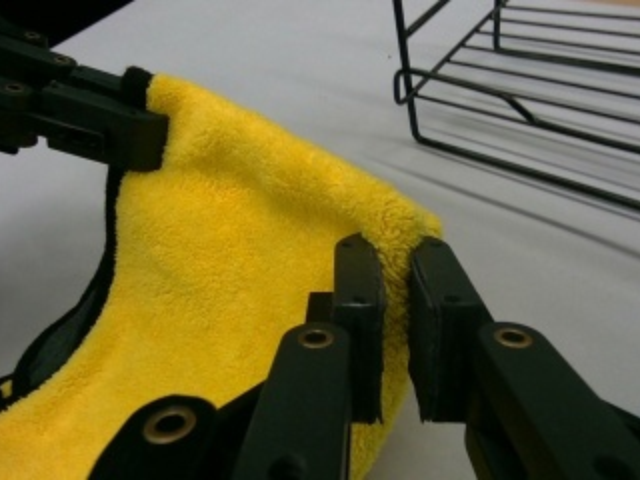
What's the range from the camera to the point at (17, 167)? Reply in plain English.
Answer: In this image, the depth of the point at (17, 167) is roughly 35.7 cm.
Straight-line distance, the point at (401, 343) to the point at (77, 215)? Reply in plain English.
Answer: The point at (401, 343) and the point at (77, 215) sit about 27.0 cm from each other.
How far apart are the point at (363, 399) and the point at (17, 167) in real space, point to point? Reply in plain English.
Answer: The point at (17, 167) lies at a distance from the point at (363, 399) of about 38.3 cm.
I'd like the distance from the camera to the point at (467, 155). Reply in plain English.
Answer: The camera's distance to the point at (467, 155) comes out to 23.6 cm.
